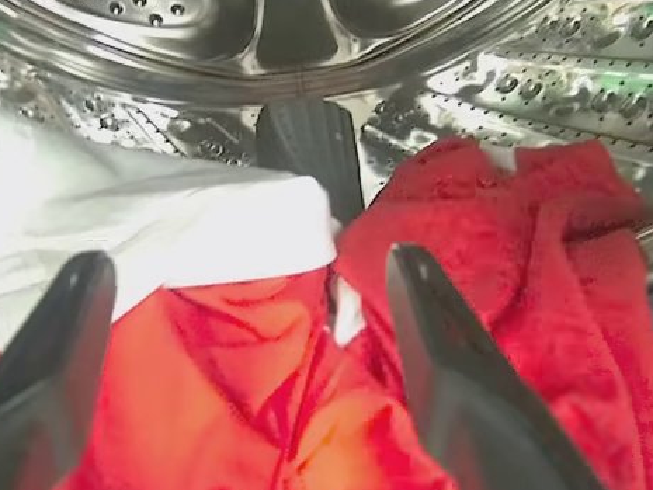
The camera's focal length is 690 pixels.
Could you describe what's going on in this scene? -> The camera looks into a shiny metal drum, like the inside of a washing machine or dryer, with red and white fabric items lying in it. Two dark gripper fingers reach in from the bottom of the view, over the laundry.
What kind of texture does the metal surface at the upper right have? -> It is shiny metal dotted with small holes and raised bumps.
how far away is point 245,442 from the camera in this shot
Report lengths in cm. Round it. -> 17
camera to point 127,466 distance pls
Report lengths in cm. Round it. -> 16
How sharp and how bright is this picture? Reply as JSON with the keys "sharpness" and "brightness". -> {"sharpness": "somewhat soft and blurry", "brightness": "bright"}
